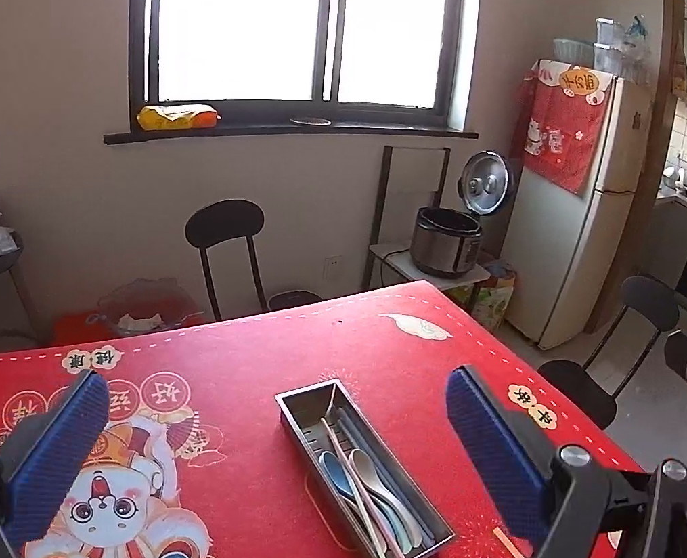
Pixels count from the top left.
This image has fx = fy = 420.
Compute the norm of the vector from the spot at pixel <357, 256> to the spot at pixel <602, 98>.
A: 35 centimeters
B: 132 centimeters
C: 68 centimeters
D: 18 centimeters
B
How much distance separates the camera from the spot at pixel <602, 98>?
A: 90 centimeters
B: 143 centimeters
B
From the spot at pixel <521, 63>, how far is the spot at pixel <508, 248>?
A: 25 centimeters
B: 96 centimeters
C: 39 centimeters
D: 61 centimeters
B
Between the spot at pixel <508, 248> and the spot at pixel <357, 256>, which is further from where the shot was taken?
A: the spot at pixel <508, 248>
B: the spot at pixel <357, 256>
A
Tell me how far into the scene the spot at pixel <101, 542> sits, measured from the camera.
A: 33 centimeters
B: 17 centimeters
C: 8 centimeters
A
